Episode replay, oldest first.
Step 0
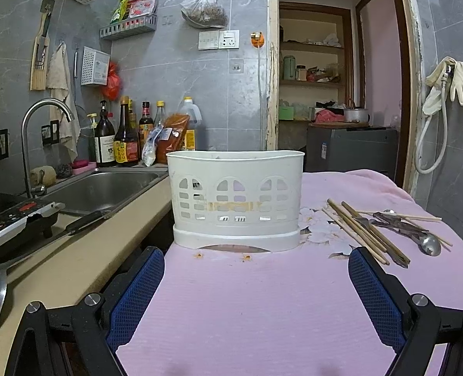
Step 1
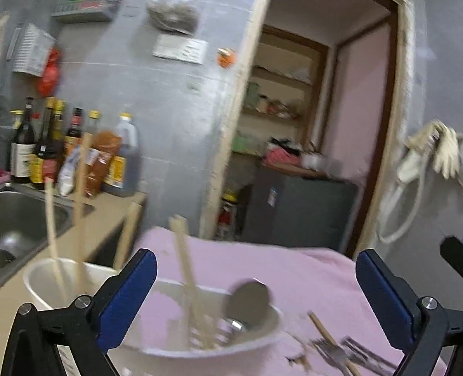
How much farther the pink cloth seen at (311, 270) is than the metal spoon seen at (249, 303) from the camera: 30.0 centimetres.
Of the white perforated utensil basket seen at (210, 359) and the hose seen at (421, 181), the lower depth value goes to the white perforated utensil basket.
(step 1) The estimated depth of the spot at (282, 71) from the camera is 200.9 centimetres.
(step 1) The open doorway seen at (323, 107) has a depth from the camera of 192.7 centimetres.
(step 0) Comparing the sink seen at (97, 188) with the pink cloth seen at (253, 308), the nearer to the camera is the pink cloth.
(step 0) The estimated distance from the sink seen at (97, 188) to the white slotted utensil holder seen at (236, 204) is 68.5 centimetres.
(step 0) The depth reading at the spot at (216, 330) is 18.6 centimetres.
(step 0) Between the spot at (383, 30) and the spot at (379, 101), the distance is 58.1 centimetres.
